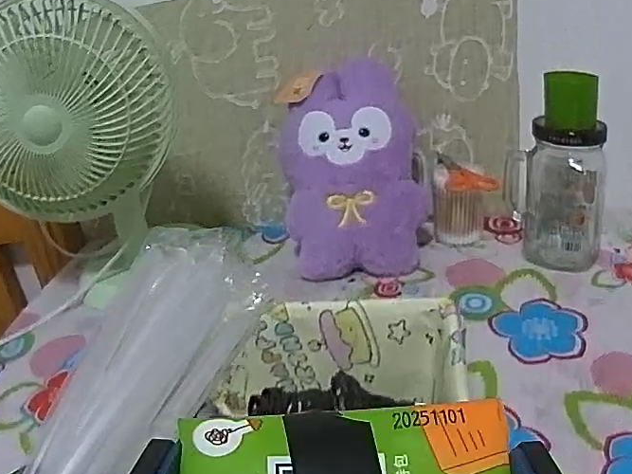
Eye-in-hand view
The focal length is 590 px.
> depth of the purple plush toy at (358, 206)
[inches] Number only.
21.4
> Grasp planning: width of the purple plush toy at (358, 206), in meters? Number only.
0.124
